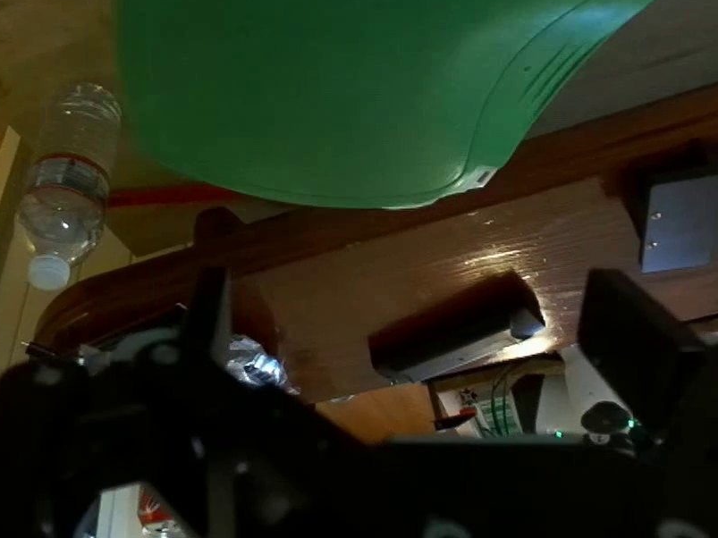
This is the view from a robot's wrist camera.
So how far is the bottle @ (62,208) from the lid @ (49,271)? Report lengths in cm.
approximately 4.8 centimeters
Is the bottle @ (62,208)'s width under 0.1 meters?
yes
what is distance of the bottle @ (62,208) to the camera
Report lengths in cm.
approximately 48.4 centimeters
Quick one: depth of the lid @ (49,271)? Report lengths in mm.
approximately 469 millimeters
